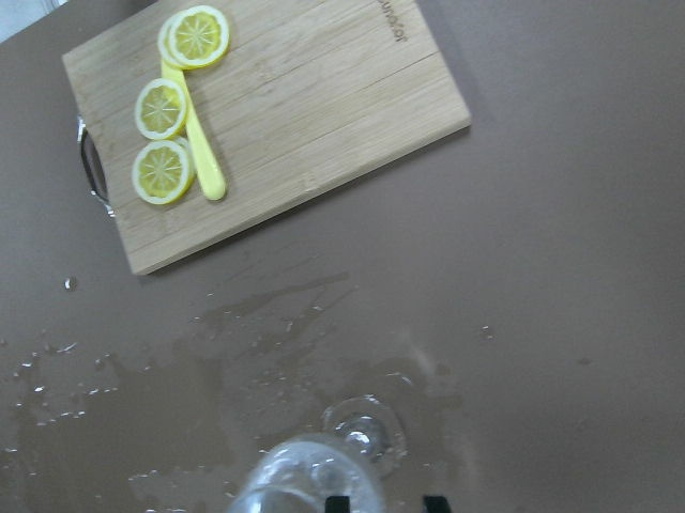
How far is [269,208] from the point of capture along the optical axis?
0.427 metres

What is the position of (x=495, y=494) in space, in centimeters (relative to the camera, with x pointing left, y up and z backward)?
(-11.6, -18.5, -38.0)

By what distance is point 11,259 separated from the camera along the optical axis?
1.656 feet

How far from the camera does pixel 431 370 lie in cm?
40.0

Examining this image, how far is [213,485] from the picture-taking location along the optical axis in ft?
1.421

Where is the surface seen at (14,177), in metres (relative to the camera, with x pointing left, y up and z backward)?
(0.343, 0.080, -0.513)

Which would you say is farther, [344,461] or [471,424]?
[471,424]

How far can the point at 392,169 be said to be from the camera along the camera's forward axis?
0.423m

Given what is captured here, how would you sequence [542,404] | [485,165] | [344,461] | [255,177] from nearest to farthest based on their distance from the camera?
[344,461], [542,404], [485,165], [255,177]

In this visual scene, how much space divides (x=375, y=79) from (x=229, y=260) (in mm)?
203

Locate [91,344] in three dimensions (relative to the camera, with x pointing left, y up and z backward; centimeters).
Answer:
(24.2, -8.6, -47.4)

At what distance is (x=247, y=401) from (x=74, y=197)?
0.270 m

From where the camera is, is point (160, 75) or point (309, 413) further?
point (160, 75)

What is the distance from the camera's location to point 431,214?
1.350 feet

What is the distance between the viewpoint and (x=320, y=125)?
424 millimetres

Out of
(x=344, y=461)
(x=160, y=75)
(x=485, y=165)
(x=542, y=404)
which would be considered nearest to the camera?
(x=344, y=461)

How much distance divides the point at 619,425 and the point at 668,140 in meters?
0.219

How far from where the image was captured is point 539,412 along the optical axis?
37.9cm

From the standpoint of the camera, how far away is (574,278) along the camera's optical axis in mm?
382

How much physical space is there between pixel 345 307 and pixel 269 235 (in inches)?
3.72

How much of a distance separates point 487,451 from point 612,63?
32.1 cm

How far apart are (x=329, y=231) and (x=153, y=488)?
0.281 metres

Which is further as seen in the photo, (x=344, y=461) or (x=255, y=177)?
(x=255, y=177)
